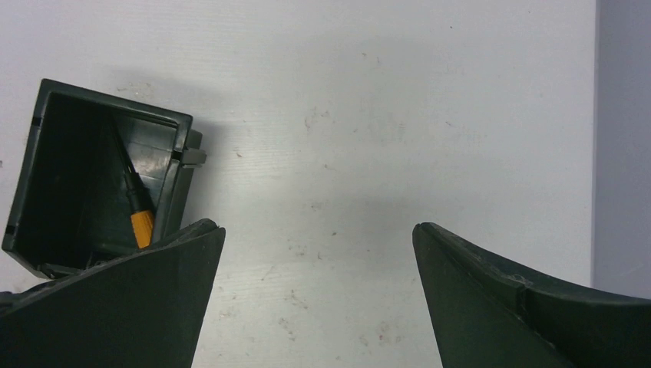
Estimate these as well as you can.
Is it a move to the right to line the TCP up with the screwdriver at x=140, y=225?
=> No.
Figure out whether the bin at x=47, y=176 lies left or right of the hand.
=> left
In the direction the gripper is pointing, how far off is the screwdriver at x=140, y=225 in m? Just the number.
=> 0.096
